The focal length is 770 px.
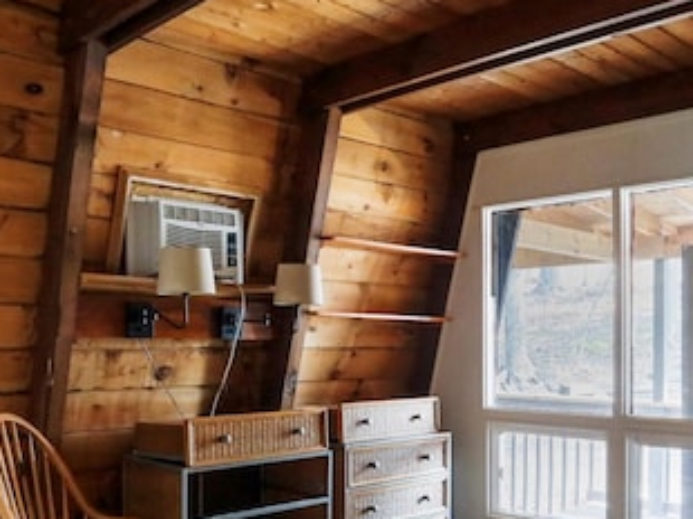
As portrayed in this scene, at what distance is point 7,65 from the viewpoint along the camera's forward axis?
285 cm

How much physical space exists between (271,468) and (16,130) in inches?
78.7

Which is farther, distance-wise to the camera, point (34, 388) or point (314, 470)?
point (314, 470)

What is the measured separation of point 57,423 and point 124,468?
1.40 feet

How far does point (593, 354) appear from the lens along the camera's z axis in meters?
4.01

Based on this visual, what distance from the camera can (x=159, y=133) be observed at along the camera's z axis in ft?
10.7

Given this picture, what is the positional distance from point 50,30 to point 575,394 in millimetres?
2992

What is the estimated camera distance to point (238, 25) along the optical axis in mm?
3151

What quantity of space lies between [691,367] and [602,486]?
0.77 m

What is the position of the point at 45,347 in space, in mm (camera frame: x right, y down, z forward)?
(-1184, 352, 2997)

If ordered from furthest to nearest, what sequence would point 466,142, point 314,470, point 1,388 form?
point 466,142
point 314,470
point 1,388

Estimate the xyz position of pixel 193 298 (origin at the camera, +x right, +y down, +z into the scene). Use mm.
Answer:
(-691, 183, 3468)

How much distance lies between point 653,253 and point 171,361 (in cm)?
239

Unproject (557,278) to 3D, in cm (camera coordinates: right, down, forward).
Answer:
(114, 11, 421)

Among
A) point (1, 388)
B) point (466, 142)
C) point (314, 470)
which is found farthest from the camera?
point (466, 142)

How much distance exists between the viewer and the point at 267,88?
11.8ft

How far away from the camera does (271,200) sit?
3770 mm

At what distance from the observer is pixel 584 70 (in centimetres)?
375

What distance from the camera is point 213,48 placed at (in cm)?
335

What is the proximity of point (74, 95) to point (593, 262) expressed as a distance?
2631 mm

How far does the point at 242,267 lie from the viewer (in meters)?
3.58

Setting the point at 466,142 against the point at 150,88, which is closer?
the point at 150,88

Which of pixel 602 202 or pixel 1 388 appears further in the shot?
pixel 602 202
